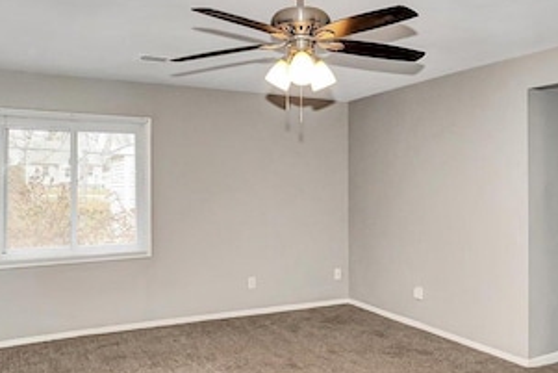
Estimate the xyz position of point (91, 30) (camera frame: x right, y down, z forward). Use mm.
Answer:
(-1210, -1020, 4015)

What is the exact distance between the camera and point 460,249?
17.4 ft

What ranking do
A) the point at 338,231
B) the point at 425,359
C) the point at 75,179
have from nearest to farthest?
the point at 425,359, the point at 75,179, the point at 338,231

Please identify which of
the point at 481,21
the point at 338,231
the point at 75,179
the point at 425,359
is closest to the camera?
the point at 481,21

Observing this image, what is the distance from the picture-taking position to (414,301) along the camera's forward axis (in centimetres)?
592

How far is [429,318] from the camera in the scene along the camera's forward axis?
18.7ft

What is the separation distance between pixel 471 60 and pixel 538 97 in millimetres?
597

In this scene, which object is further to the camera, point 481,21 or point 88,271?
point 88,271

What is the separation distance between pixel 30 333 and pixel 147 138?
1.97 meters

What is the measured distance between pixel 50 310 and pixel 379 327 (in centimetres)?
296

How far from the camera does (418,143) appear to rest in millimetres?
5768

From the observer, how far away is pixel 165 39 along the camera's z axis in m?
4.23

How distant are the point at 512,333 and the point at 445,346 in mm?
624

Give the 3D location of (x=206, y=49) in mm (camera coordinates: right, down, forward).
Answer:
(-523, -1012, 4476)

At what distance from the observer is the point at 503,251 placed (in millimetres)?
4828

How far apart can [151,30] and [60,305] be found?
2.90 m

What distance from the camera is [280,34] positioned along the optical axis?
2802 mm

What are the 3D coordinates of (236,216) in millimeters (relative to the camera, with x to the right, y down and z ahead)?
(-427, 295, 6437)

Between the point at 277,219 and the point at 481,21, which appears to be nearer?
the point at 481,21

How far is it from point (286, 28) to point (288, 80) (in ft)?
0.87

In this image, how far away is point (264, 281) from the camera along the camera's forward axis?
259 inches

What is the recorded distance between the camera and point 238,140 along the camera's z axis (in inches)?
253
